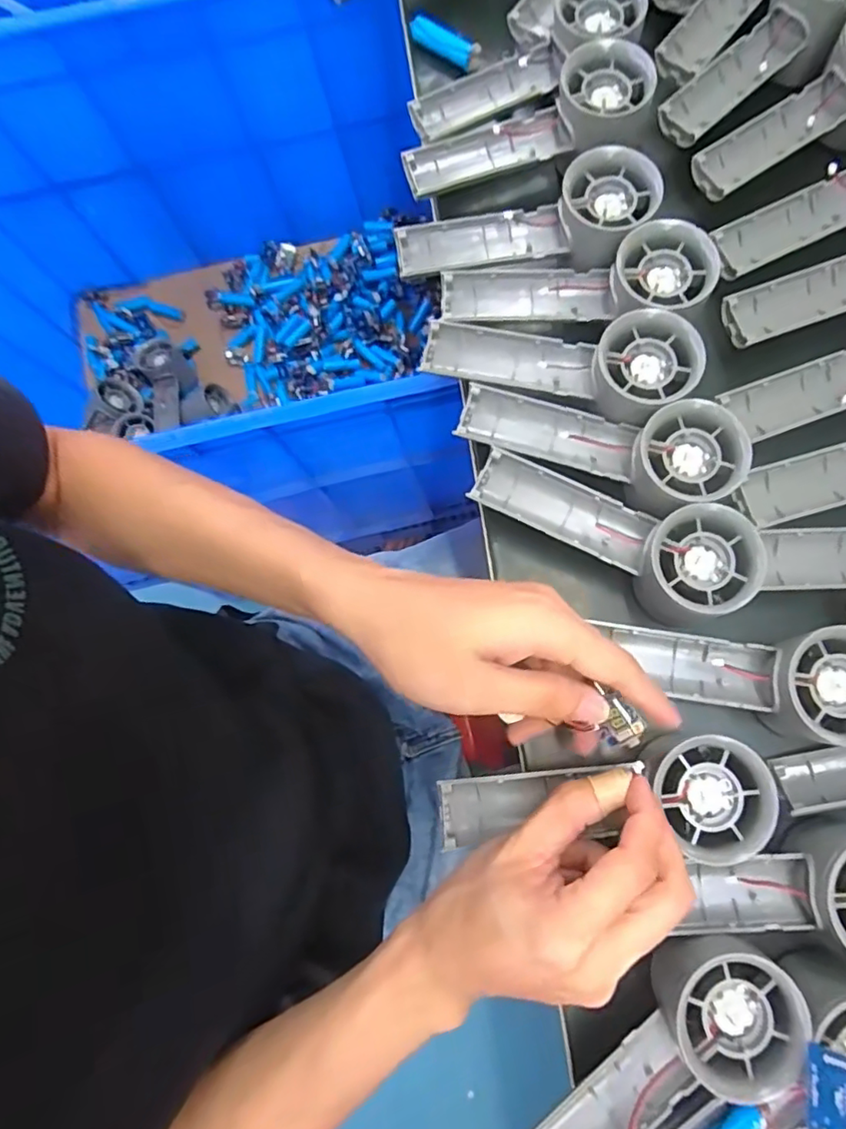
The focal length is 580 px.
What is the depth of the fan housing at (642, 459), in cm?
32.8
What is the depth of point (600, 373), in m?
0.324
